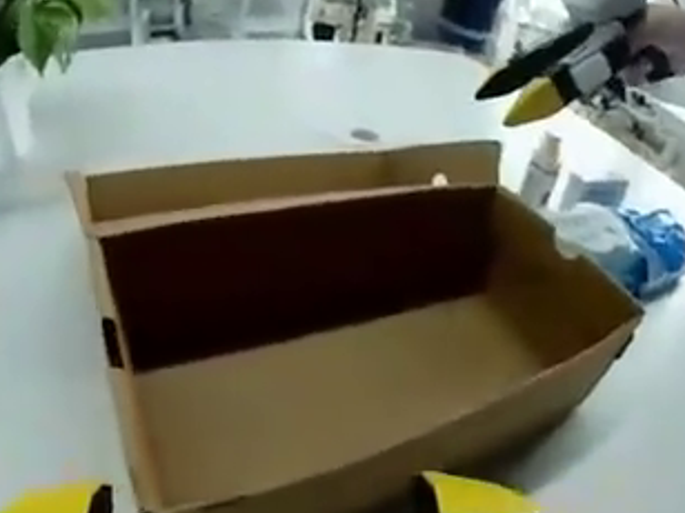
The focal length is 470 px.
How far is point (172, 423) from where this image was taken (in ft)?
0.779

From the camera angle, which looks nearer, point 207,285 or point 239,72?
point 207,285

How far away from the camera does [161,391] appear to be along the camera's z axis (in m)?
0.252

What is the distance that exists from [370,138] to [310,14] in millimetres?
2111

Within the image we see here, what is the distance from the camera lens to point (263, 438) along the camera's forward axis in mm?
243

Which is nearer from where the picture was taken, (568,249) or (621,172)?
(568,249)

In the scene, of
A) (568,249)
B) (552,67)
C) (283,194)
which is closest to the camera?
(568,249)

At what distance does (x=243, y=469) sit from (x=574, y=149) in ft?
2.615

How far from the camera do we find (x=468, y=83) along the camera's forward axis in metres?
1.001

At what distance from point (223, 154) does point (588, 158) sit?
639 millimetres

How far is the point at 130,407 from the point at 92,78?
73.5 centimetres

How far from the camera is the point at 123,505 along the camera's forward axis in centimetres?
19.4

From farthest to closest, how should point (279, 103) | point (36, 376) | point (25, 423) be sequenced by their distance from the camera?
1. point (279, 103)
2. point (36, 376)
3. point (25, 423)

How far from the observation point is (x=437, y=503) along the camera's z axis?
0.090m

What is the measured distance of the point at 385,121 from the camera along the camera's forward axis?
0.676 m

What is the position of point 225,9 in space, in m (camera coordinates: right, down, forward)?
(-0.557, -1.307, 2.183)

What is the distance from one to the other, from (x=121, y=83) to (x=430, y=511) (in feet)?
2.563

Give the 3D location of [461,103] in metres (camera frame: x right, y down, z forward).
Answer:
(0.232, -0.286, 0.840)

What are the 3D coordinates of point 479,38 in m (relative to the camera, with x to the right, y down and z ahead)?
(0.962, -1.435, 2.826)

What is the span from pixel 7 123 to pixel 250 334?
377mm

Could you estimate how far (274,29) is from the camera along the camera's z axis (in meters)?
2.279

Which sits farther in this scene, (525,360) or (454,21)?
(454,21)

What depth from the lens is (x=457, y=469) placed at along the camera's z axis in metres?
0.233
